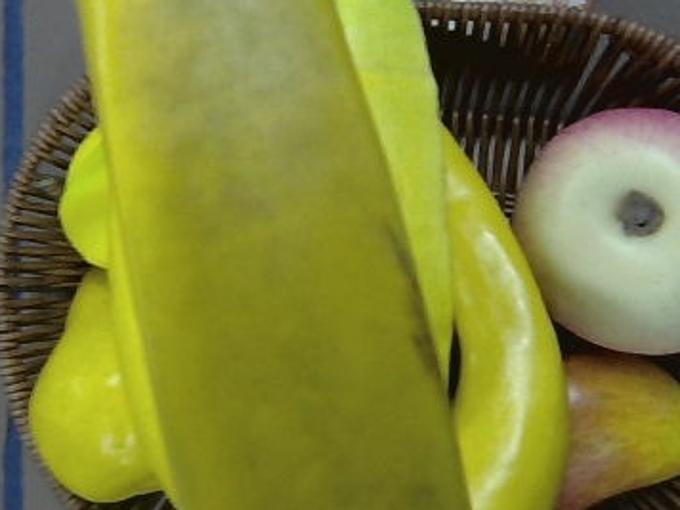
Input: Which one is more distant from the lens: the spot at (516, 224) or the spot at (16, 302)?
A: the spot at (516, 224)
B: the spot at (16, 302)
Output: B
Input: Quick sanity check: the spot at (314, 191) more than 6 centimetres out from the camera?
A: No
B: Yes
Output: B
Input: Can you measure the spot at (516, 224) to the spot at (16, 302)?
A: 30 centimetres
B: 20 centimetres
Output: B
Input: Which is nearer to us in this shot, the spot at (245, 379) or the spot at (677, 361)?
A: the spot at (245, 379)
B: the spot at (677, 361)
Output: A
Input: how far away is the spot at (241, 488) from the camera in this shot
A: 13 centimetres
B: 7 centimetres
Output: A
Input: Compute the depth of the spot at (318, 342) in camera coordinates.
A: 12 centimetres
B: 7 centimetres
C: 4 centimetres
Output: A
